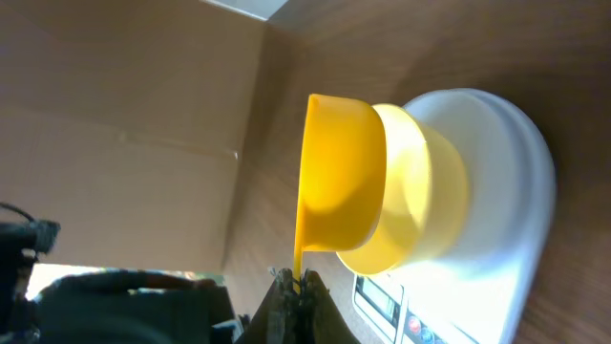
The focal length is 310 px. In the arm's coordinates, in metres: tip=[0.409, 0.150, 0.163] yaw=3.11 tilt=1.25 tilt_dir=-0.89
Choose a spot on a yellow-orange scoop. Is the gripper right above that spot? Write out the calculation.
Yellow-orange scoop: pixel (342, 175)
Going straight down, the gripper lands at: (588, 290)
Error right in the image ≈ 0.011 m, after correcting for the viewing angle (in raw pixels, the point is left of the landing spot)
Error up in the image ≈ 0.033 m
Image right, in the arm's axes = (cos(yaw), sin(yaw)) = (cos(3.11), sin(3.11)) = (-1.000, 0.032)
Image up, in the arm's axes = (-sin(yaw), cos(yaw)) = (-0.032, -1.000)
Move = error right * image right + error up * image up = 0.011 * (-1.000, 0.032) + 0.033 * (-0.032, -1.000) = (-0.012, -0.033) m
New position = tip + move = (0.409, 0.150) + (-0.012, -0.033) = (0.397, 0.117) m
Distance to move = sqrt((-0.012)^2 + (-0.033)^2) = 0.035 m
Lined up (within 0.02 m)? 0.035 >= 0.02, so no
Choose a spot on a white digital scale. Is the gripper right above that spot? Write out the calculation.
White digital scale: pixel (449, 300)
Going straight down, the gripper lands at: (588, 290)
Error right in the image ≈ -0.072 m
Error up in the image ≈ -0.007 m
Image right, in the arm's axes = (cos(yaw), sin(yaw)) = (cos(3.11), sin(3.11)) = (-1.000, 0.032)
Image up, in the arm's axes = (-sin(yaw), cos(yaw)) = (-0.032, -1.000)
Move = error right * image right + error up * image up = -0.072 * (-1.000, 0.032) + (-0.007) * (-0.032, -1.000) = (0.072, 0.005) m
New position = tip + move = (0.409, 0.150) + (0.072, 0.005) = (0.481, 0.155) m
Distance to move = sqrt(0.072^2 + 0.005^2) = 0.072 m
Lined up (within 0.02 m)? 0.072 >= 0.02, so no
